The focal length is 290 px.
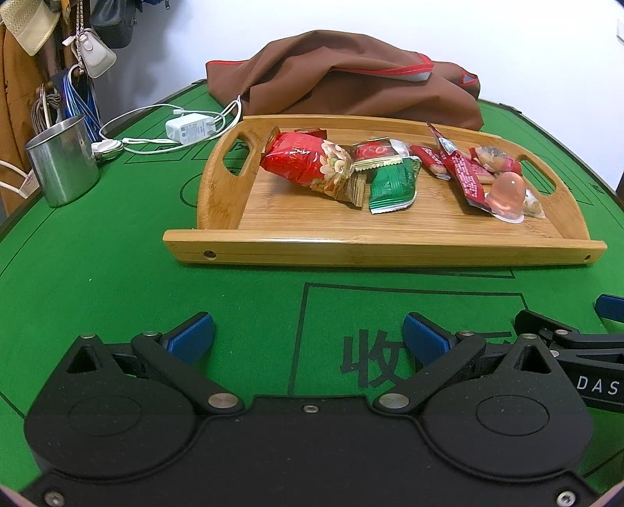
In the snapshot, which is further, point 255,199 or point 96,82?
point 96,82

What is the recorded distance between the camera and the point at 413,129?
1.162ft

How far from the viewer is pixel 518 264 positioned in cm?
18.3

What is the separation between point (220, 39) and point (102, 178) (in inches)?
25.45

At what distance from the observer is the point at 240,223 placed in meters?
0.211

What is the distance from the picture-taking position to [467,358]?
74 millimetres

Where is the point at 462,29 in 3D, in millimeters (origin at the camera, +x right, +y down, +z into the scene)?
(436, -621, 574)

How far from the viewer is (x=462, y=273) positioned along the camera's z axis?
0.612ft

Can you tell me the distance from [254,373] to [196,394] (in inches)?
3.19

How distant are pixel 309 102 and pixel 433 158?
7.04 inches

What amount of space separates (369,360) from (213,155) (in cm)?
19.7

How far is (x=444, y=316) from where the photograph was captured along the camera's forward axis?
0.528 feet

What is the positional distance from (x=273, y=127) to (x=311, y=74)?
0.280ft

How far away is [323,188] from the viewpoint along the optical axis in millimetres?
225

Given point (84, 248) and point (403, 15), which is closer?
point (84, 248)

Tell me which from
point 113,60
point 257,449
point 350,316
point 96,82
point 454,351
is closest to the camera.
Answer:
point 257,449

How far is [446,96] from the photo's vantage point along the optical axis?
331 millimetres

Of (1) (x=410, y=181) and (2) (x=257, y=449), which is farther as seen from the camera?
(1) (x=410, y=181)

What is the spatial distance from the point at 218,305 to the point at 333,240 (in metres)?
0.079

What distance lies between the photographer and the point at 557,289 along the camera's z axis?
0.562 ft

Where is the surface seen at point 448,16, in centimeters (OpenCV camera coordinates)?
(38.8, -64.8, 55.8)

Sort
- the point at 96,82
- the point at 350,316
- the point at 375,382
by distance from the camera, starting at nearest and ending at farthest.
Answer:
the point at 375,382 < the point at 350,316 < the point at 96,82

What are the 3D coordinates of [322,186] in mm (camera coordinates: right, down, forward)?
(9, -46, 224)
